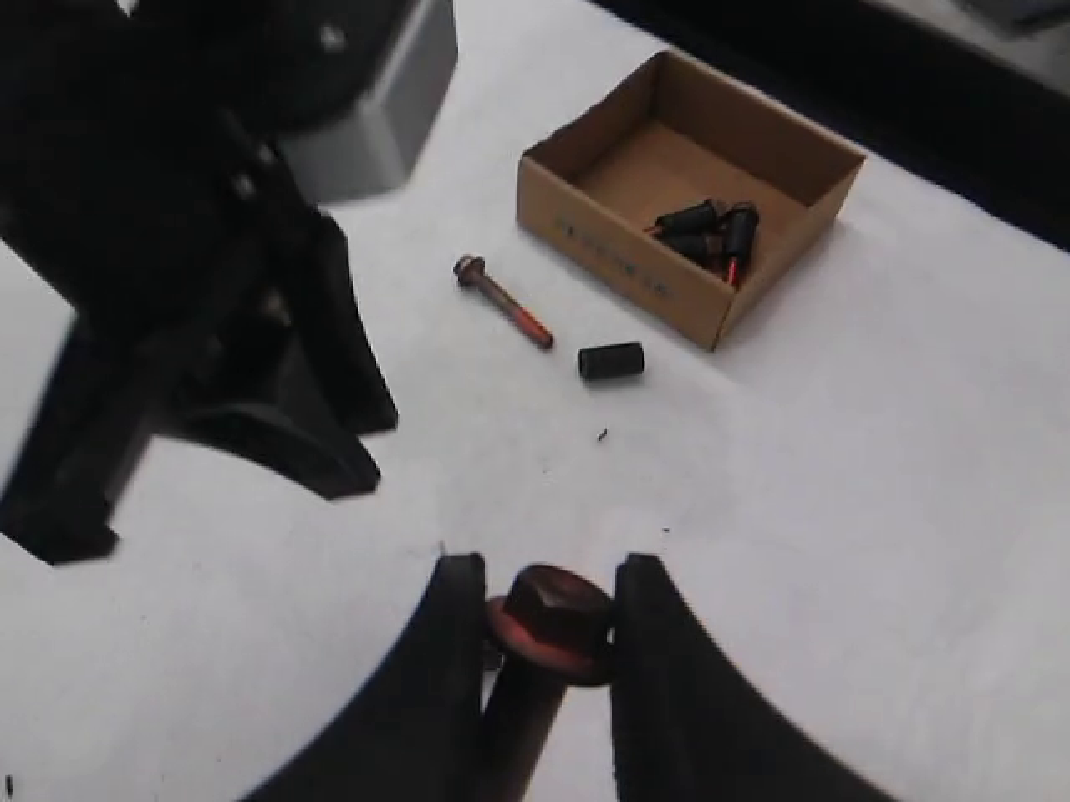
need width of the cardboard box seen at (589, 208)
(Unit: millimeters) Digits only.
162
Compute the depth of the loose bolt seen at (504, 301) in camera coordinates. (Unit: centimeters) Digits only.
47.8
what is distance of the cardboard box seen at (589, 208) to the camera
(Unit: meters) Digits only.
0.463
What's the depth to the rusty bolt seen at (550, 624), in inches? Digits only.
3.9
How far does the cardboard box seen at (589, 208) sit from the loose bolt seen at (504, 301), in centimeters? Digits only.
7.3
